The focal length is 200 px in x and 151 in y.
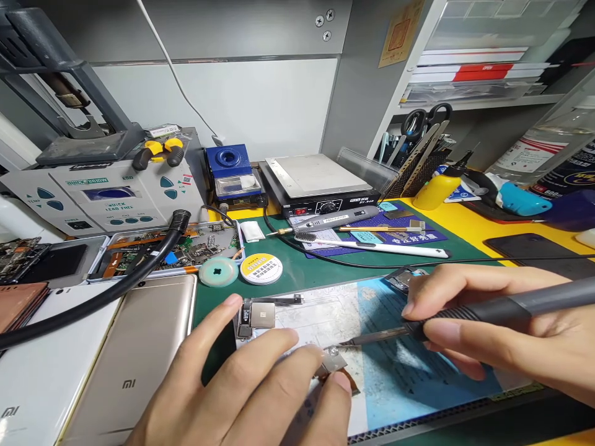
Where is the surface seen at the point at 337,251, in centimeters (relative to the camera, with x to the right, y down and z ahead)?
(4.9, 4.9, 27.0)

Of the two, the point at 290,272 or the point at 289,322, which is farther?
the point at 290,272

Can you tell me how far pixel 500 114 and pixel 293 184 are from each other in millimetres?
521

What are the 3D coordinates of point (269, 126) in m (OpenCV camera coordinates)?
(-0.093, -0.406, 0.625)

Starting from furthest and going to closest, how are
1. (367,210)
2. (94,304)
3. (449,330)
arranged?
1. (367,210)
2. (94,304)
3. (449,330)

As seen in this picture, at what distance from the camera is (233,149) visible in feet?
1.037

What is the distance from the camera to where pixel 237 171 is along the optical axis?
33.5 cm

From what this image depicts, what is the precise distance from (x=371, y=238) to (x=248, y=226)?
17.6 cm

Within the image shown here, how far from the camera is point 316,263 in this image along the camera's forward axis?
9.96 inches

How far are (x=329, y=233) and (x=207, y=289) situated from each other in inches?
7.36

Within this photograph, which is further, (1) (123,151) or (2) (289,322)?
(1) (123,151)

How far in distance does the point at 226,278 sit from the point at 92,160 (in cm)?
22.6

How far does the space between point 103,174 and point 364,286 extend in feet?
1.013

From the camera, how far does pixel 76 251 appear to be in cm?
21.9

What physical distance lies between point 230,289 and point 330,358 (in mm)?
126

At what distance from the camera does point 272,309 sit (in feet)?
0.520

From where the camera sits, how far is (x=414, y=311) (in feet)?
0.419

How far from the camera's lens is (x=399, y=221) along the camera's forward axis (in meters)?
0.337

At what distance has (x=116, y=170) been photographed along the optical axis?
0.186m

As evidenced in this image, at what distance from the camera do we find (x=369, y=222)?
0.329m

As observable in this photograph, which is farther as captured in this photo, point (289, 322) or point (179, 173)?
point (179, 173)

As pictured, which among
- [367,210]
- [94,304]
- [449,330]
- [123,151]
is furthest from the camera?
[367,210]

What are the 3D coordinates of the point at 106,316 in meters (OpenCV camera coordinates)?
(-0.183, 0.119, 0.162)
